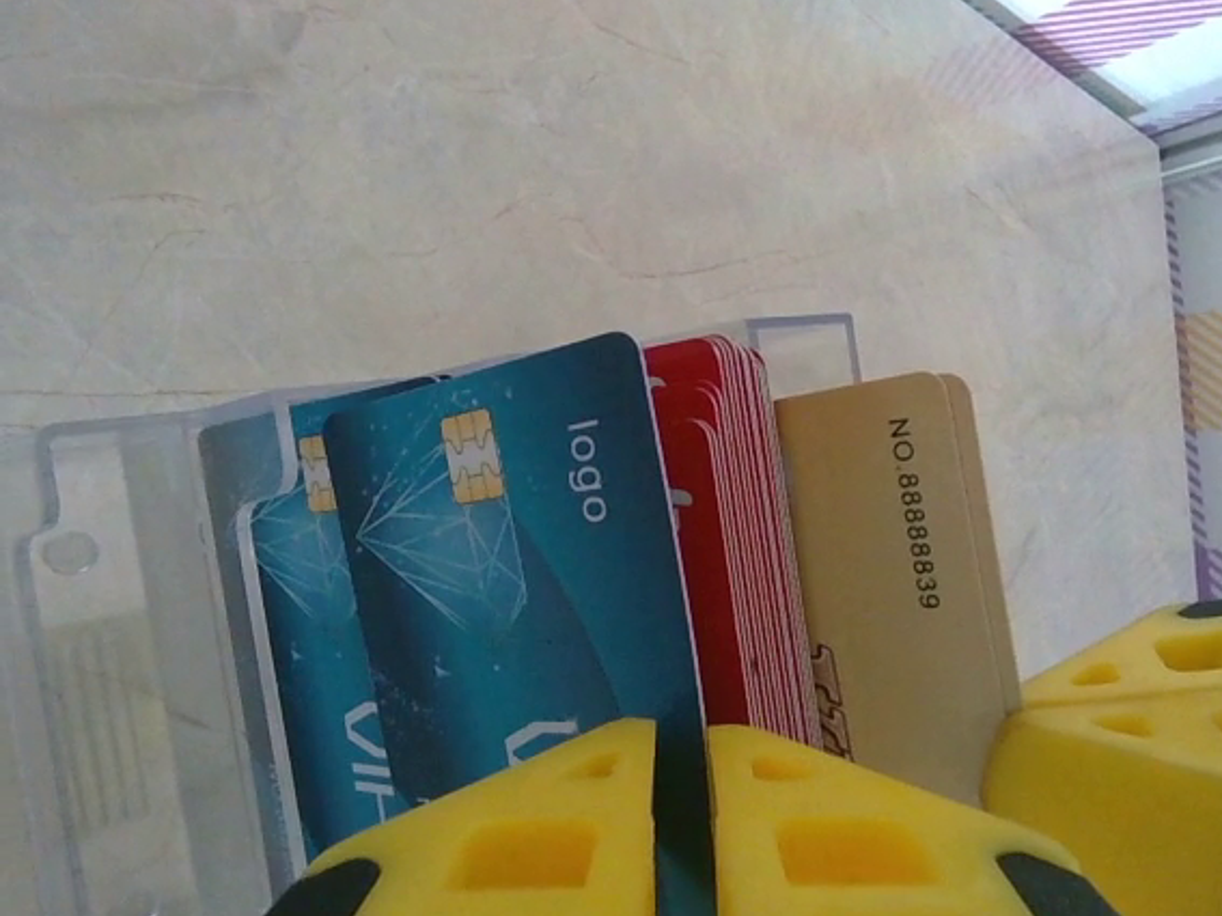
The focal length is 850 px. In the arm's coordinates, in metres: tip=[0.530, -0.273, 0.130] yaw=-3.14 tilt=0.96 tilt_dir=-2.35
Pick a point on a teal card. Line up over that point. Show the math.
Teal card: at (518, 554)
Where the gripper would land: (304, 693)
Error right in the picture: about -0.012 m (measured parallel to the ground, though from here the point appears right of the landing spot)
Error up in the picture: about 0.024 m
Picture right, in the arm's axes = (cos(yaw), sin(yaw)) = (cos(-3.14), sin(-3.14)) = (-1.000, -0.002)
Picture up, in the arm's axes = (-sin(yaw), cos(yaw)) = (0.002, -1.000)
Move = error right * picture right + error up * picture up = -0.012 * (-1.000, -0.002) + 0.024 * (0.002, -1.000) = (0.012, -0.024) m
Goal = tip + move = (0.530, -0.273) + (0.012, -0.024) = (0.542, -0.297) m
Length of the move = sqrt(0.012^2 + (-0.024)^2) = 0.027 m
Lined up before moving (within 0.02 m)? 0.027 >= 0.02, so no
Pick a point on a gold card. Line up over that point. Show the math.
Gold card: at (895, 554)
Where the gripper would land: (304, 693)
Error right in the picture: about 0.028 m
Error up in the picture: about 0.024 m
Picture right, in the arm's axes = (cos(yaw), sin(yaw)) = (cos(-3.14), sin(-3.14)) = (-1.000, -0.002)
Picture up, in the arm's axes = (-sin(yaw), cos(yaw)) = (0.002, -1.000)
Move = error right * picture right + error up * picture up = 0.028 * (-1.000, -0.002) + 0.024 * (0.002, -1.000) = (-0.028, -0.024) m
Goal = tip + move = (0.530, -0.273) + (-0.028, -0.024) = (0.502, -0.297) m
Length of the move = sqrt((-0.028)^2 + (-0.024)^2) = 0.037 m
Lined up before moving (within 0.02 m)? 0.037 >= 0.02, so no
